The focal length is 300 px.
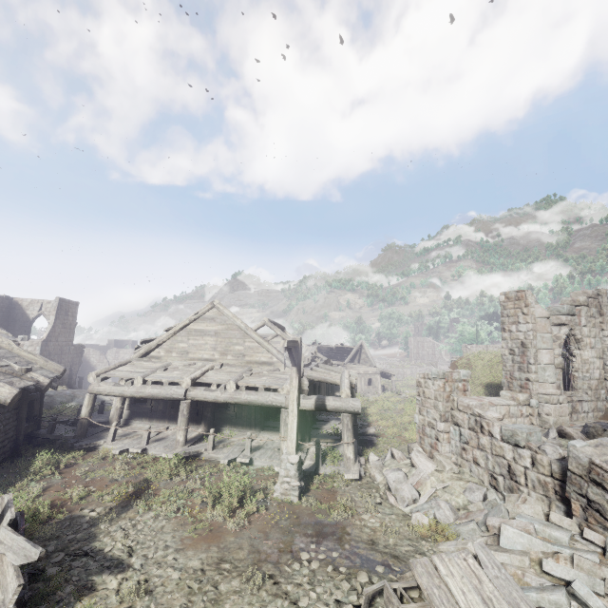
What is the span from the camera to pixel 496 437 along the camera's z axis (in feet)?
28.8

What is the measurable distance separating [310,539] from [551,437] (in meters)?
8.60

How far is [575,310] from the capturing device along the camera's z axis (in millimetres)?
13828

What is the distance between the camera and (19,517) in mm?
6238

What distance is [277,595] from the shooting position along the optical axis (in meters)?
5.62

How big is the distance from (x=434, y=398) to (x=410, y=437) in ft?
14.7

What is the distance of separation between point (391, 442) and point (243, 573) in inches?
391

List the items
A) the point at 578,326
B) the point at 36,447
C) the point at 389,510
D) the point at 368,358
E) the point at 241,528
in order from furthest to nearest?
the point at 368,358 > the point at 578,326 > the point at 36,447 > the point at 389,510 > the point at 241,528

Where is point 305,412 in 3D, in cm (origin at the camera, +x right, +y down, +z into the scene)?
(6, 492, 1374)

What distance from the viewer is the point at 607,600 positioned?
5254mm

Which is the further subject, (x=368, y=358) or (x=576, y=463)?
(x=368, y=358)

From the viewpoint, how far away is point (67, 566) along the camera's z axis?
593cm

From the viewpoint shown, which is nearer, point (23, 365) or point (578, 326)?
point (23, 365)

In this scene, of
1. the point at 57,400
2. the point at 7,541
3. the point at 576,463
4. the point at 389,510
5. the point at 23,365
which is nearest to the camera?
the point at 7,541

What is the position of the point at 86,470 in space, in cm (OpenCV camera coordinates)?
(-748, 574, 1047)

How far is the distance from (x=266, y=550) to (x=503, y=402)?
10.2 m

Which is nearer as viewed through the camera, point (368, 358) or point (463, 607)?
point (463, 607)

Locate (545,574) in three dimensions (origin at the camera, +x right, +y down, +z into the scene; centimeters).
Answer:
(466, 521, 586)

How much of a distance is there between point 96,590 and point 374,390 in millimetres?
30888

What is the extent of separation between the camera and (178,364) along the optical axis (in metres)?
15.0

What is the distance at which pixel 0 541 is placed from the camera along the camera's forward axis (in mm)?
5305

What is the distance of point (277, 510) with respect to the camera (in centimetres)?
823

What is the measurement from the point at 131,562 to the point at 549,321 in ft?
51.1
